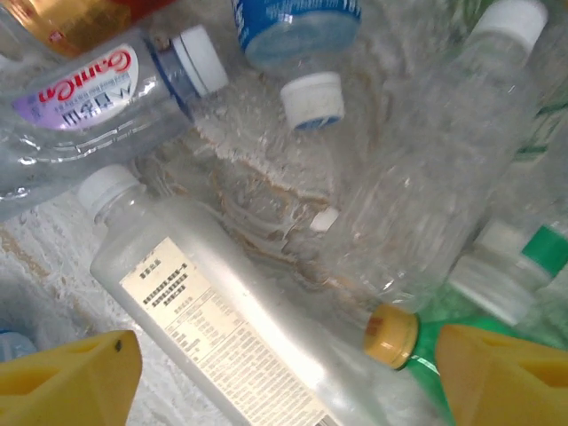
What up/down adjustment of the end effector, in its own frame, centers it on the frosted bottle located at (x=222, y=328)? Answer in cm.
4.5 centimetres down.

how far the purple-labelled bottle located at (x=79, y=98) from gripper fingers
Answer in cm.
~14.7 centimetres.

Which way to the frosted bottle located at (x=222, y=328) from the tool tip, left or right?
Left.

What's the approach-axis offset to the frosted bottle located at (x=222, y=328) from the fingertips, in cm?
~5.4 centimetres.

